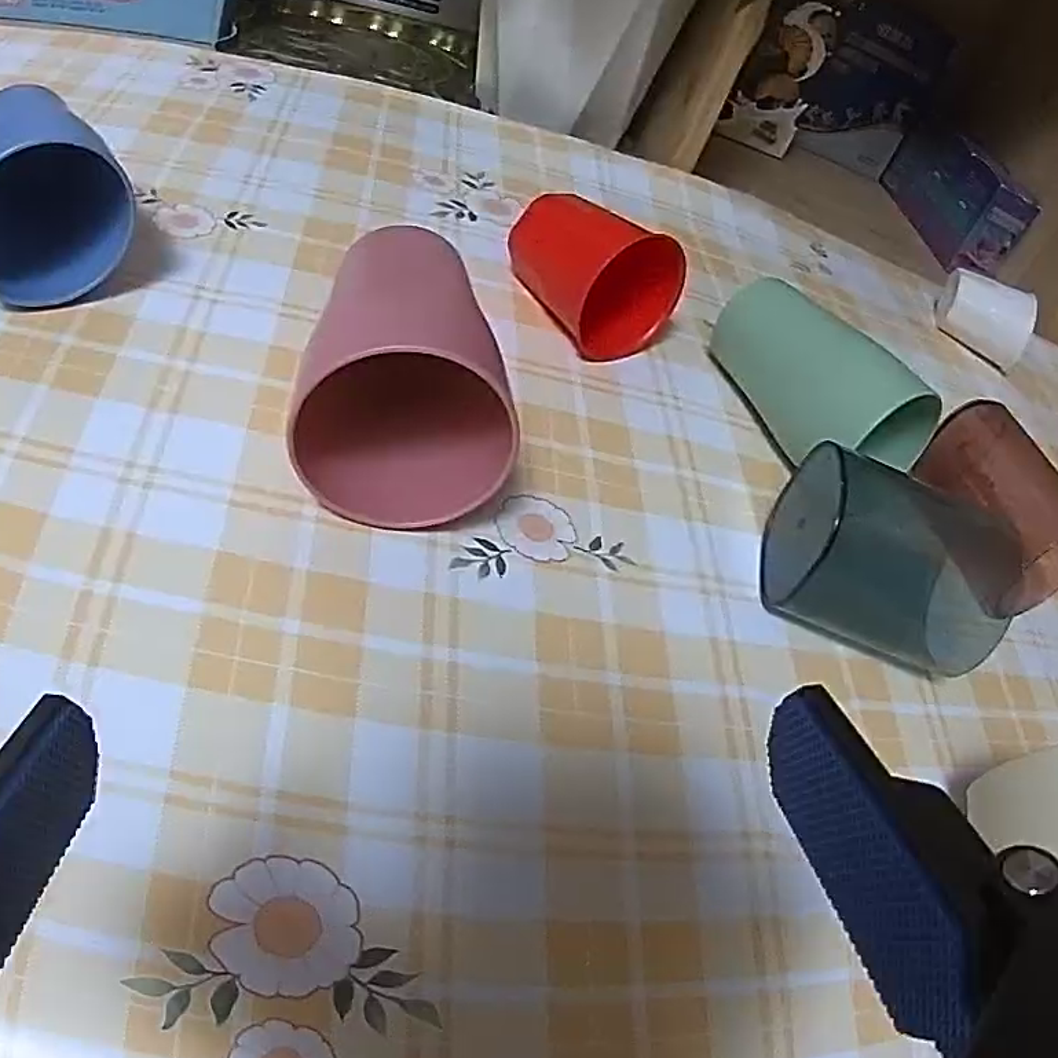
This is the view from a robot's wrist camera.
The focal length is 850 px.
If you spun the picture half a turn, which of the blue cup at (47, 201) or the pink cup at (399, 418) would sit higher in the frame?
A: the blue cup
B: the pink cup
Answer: B
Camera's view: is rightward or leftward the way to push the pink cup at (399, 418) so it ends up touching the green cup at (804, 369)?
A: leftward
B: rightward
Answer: B
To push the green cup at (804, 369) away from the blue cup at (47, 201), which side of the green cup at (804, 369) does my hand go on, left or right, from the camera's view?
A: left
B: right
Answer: A
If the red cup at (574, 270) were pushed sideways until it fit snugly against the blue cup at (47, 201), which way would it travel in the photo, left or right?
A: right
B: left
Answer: B
